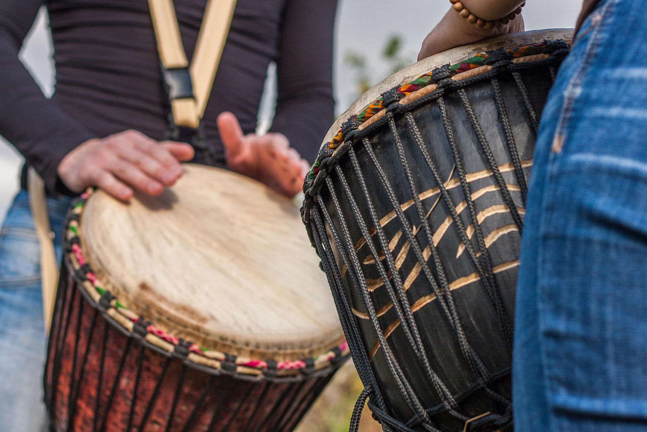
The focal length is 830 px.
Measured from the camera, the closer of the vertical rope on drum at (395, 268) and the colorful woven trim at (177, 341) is the vertical rope on drum.
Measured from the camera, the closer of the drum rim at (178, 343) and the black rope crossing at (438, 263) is the black rope crossing.
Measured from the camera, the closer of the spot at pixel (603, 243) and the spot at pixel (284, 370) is the spot at pixel (603, 243).
